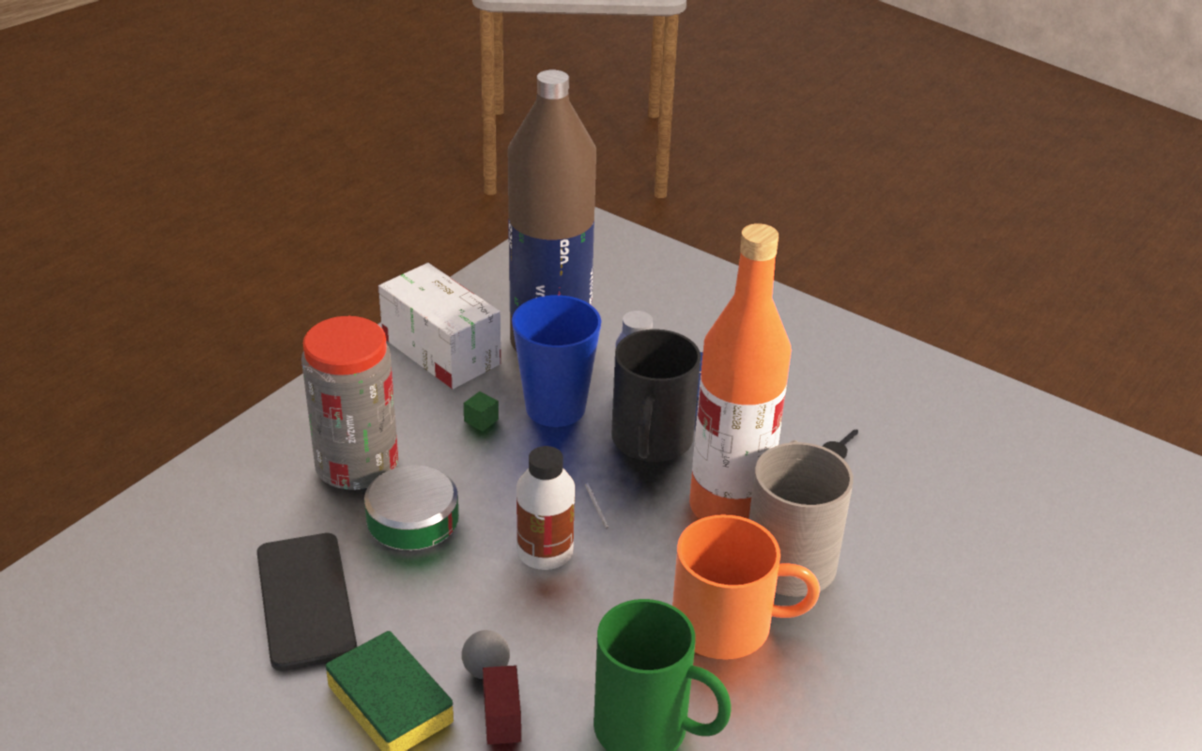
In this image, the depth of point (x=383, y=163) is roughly 3.27 meters.
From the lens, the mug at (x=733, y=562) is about 1.25 meters away.
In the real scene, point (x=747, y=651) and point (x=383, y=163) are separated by 2.27 meters, point to point.
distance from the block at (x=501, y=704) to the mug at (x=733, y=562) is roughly 0.25 meters
